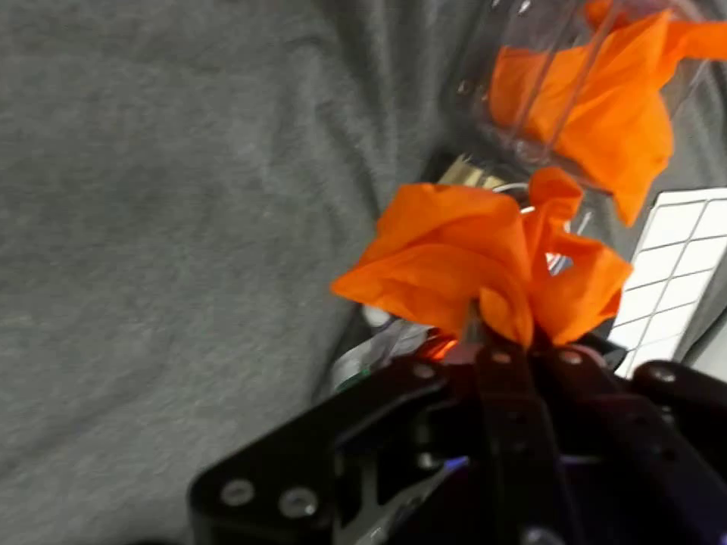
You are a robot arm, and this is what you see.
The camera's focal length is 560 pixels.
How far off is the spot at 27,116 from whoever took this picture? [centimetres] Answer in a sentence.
The spot at 27,116 has a depth from the camera of 23.9 cm.
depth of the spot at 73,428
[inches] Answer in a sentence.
From where the picture was taken, the spot at 73,428 is about 12.4 in away.
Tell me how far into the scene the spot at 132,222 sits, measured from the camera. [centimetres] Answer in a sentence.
The spot at 132,222 has a depth from the camera of 28.1 cm.
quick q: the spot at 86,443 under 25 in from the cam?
yep
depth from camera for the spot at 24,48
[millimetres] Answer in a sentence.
The z-distance from the camera to the spot at 24,48 is 228 mm.
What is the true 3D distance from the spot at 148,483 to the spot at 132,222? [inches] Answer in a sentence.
The segment joining the spot at 148,483 and the spot at 132,222 has a length of 7.0 in.
